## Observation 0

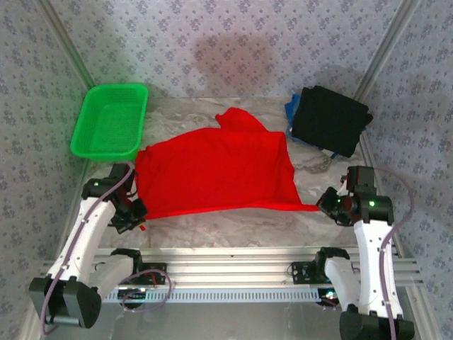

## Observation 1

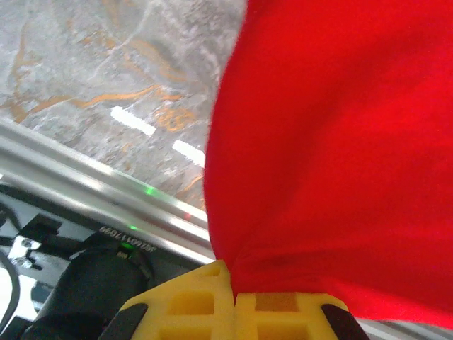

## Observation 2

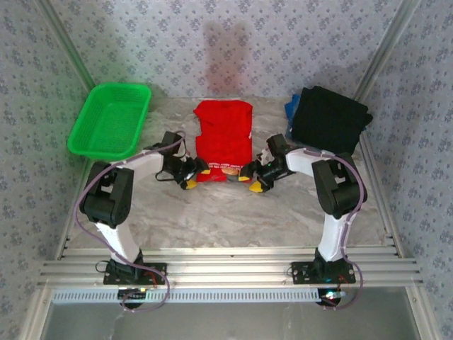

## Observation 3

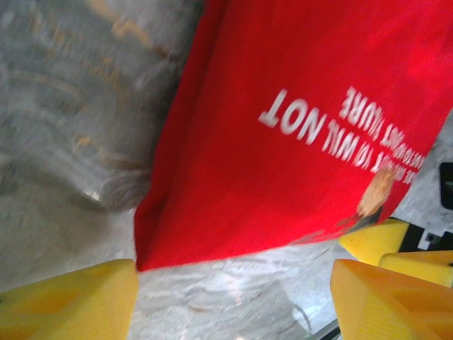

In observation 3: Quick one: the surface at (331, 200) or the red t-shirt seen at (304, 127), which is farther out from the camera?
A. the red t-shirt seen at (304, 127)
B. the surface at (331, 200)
B.
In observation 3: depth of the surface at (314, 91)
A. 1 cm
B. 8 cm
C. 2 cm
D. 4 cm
B.
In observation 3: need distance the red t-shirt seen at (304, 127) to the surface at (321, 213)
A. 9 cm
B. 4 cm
B.
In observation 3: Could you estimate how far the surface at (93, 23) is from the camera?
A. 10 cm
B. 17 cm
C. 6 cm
C.
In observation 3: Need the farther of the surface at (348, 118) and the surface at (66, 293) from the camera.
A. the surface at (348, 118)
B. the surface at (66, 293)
A.
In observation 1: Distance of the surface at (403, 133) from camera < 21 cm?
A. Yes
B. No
A.
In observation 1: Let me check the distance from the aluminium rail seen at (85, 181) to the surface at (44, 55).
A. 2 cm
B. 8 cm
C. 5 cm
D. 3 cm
B.
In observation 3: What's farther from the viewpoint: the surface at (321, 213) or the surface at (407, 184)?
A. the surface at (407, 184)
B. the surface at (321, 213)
A.
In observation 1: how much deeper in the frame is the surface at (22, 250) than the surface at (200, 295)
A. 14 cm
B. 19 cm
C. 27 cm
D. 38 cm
A.
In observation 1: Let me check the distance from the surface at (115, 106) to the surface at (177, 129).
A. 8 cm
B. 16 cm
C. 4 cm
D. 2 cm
C.
